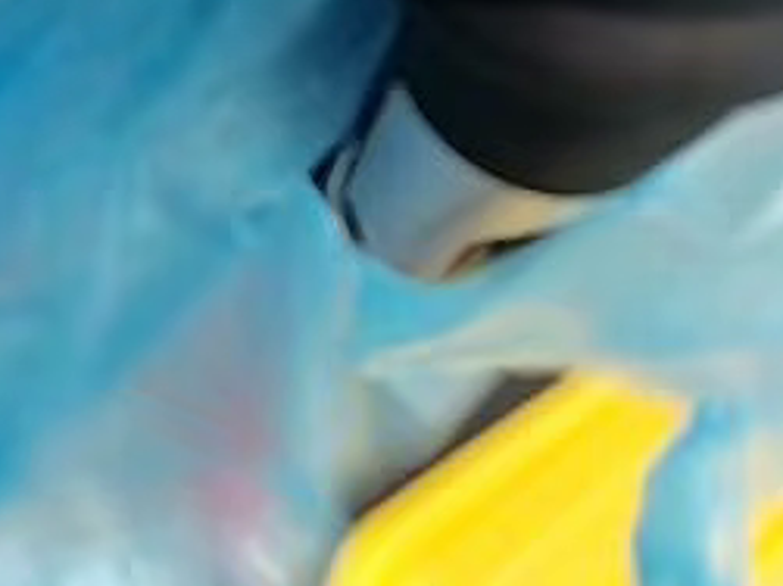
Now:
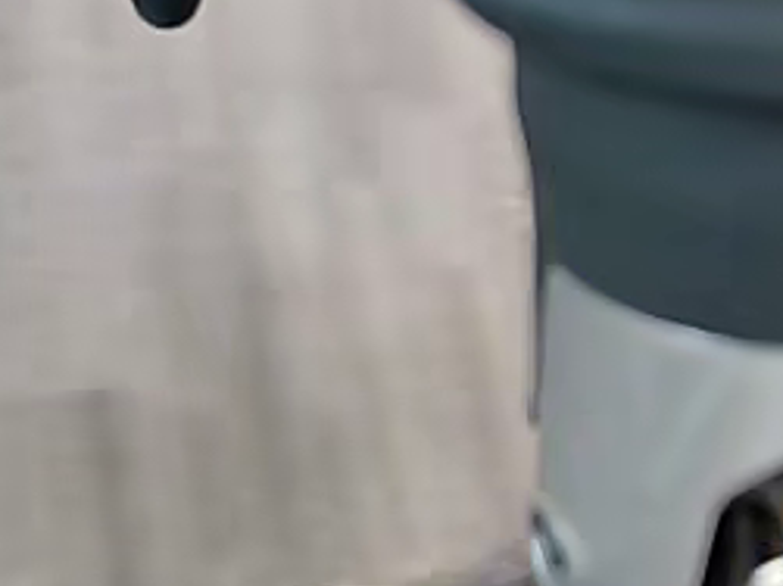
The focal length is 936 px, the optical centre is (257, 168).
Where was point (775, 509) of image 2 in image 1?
moved
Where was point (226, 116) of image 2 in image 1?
out of view
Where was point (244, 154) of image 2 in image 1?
out of view
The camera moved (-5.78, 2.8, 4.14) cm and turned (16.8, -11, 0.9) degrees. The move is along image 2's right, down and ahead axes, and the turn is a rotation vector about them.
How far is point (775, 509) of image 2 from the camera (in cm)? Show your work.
Match in image 1: it moved, so can't triangulate
Estimated depth ≈ 11.1 cm
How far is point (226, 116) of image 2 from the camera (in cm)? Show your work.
Match in image 1: out of view, so can't triangulate
Estimated depth ≈ 66.5 cm
